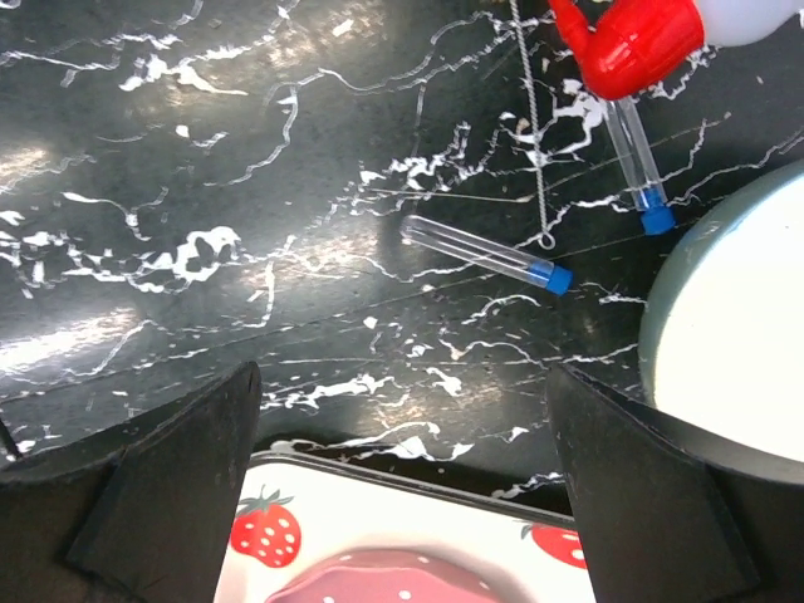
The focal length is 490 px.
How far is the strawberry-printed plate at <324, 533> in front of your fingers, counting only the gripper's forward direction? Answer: 0.8 centimetres
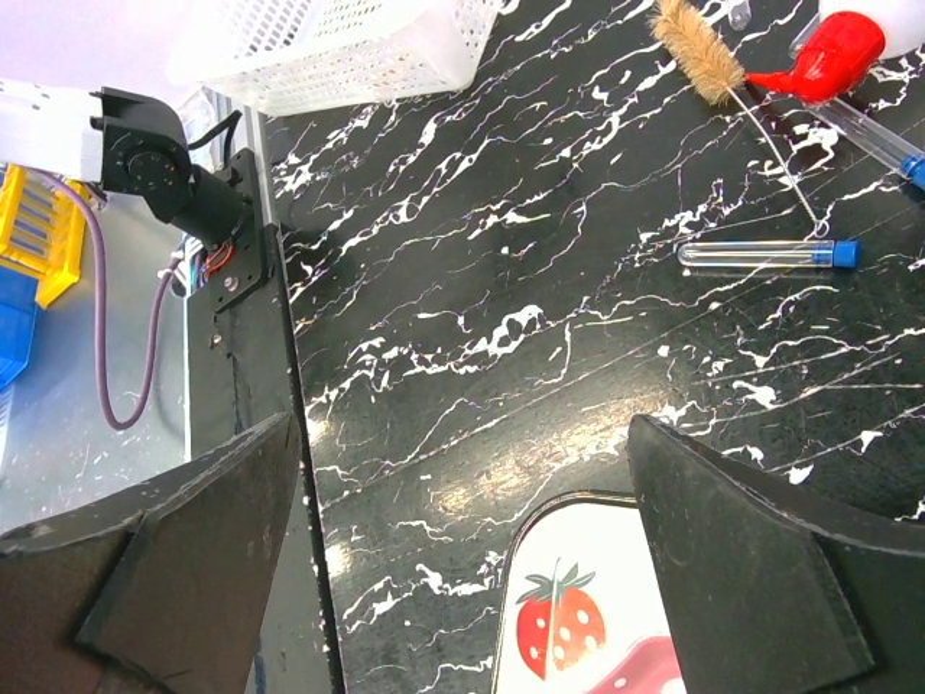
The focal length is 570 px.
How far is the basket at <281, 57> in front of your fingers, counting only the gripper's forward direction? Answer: 38.8 centimetres
